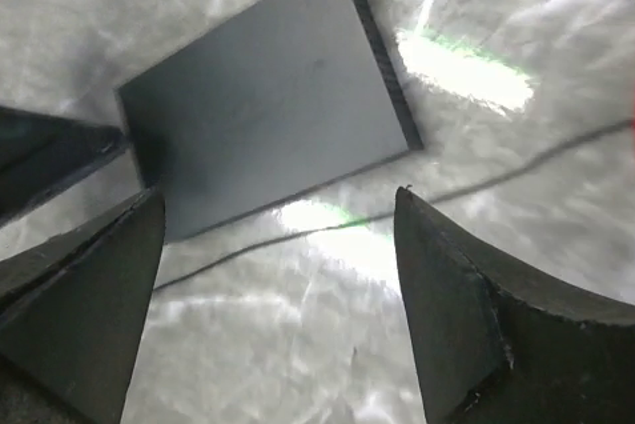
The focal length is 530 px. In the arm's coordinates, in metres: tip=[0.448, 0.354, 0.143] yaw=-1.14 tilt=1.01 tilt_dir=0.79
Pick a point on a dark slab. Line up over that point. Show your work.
Dark slab: at (280, 104)
Spot straight below the gripper: (409, 185)
Error right in the image ≈ -0.058 m
Error up in the image ≈ 0.040 m
Image right, in the arm's axes = (cos(yaw), sin(yaw)) = (cos(-1.14), sin(-1.14)) = (0.418, -0.909)
Image up, in the arm's axes = (-sin(yaw), cos(yaw)) = (0.909, 0.418)
Move = error right × image right + error up × image up = -0.058 × (0.418, -0.909) + 0.040 × (0.909, 0.418) = (0.012, 0.069) m
New position = tip + move = (0.448, 0.354) + (0.012, 0.069) = (0.460, 0.423) m
Distance to move = √(0.012² + 0.069²) = 0.070 m
Lined up before moving (within 0.02 m)? 0.070 ≥ 0.02, so no
